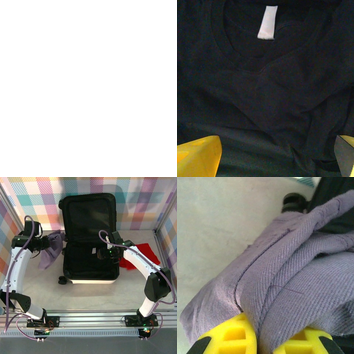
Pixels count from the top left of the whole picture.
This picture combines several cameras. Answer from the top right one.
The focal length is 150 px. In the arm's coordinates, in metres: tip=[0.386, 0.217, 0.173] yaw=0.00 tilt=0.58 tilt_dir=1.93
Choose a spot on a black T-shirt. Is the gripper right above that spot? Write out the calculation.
Black T-shirt: at (270, 81)
Where the gripper would land: (295, 121)
Error right in the picture ≈ -0.027 m
Error up in the picture ≈ 0.052 m
Picture right, in the arm's axes = (cos(yaw), sin(yaw)) = (cos(0.00), sin(0.00)) = (1.000, 0.000)
Picture up, in the arm's axes = (-sin(yaw), cos(yaw)) = (0.000, 1.000)
Move = error right × picture right + error up × picture up = -0.027 × (1.000, 0.000) + 0.052 × (0.000, 1.000) = (-0.027, 0.052) m
New position = tip + move = (0.386, 0.217) + (-0.027, 0.052) = (0.359, 0.269) m
Length of the move = √((-0.027)² + 0.052²) = 0.059 m
Lined up (within 0.02 m)? 0.059 ≥ 0.02, so no
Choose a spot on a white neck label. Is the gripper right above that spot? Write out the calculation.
White neck label: at (267, 21)
Where the gripper would land: (295, 121)
Error right in the picture ≈ -0.037 m
Error up in the picture ≈ 0.145 m
Picture right, in the arm's axes = (cos(yaw), sin(yaw)) = (cos(0.00), sin(0.00)) = (1.000, 0.000)
Picture up, in the arm's axes = (-sin(yaw), cos(yaw)) = (0.000, 1.000)
Move = error right × picture right + error up × picture up = -0.037 × (1.000, 0.000) + 0.145 × (0.000, 1.000) = (-0.037, 0.145) m
New position = tip + move = (0.386, 0.217) + (-0.037, 0.145) = (0.349, 0.362) m
Length of the move = √((-0.037)² + 0.145²) = 0.150 m
Lined up (within 0.02 m)? 0.150 ≥ 0.02, so no
